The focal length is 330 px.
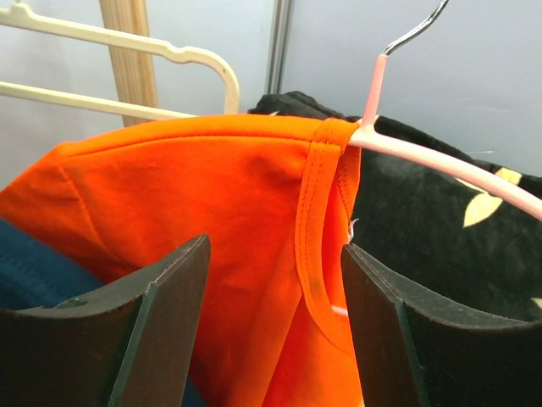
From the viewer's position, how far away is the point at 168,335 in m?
0.096

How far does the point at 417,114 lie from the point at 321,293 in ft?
1.757

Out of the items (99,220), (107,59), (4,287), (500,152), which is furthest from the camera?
(500,152)

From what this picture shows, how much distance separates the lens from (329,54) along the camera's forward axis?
2.177ft

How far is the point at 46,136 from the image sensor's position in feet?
1.548

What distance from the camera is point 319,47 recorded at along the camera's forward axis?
26.45 inches

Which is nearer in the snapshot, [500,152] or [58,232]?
[58,232]

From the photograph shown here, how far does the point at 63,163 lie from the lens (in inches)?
6.57

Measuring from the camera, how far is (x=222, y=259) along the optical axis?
184mm

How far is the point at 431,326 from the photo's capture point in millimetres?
63

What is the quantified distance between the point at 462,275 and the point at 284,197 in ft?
1.178

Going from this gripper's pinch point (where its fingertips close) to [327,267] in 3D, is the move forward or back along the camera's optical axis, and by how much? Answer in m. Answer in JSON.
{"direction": "forward", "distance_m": 0.025}

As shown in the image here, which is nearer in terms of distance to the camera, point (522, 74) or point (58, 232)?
point (58, 232)

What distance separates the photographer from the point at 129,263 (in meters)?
0.188

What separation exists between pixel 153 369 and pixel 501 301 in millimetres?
445

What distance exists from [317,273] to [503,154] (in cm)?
53.3

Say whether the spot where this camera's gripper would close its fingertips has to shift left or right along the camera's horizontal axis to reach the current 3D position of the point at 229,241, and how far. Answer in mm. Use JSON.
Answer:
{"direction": "left", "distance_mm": 25}

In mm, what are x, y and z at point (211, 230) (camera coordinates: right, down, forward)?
(-34, 12, 175)

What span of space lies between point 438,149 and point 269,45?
0.421 m

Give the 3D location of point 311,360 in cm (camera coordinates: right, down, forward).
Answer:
(2.1, 9.4, 20.0)

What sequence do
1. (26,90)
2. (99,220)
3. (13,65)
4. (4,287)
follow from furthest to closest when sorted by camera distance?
(13,65), (26,90), (99,220), (4,287)

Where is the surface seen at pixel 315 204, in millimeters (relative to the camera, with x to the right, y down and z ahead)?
(18, -1, 151)

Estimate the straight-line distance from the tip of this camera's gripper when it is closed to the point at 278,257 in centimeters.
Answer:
2.8

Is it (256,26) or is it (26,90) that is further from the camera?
(256,26)

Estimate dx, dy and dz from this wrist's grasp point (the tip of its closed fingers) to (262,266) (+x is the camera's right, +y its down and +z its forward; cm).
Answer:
(-0.7, 1.5, 3.4)

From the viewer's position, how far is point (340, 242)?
0.170 meters

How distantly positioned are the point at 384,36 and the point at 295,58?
0.654 feet
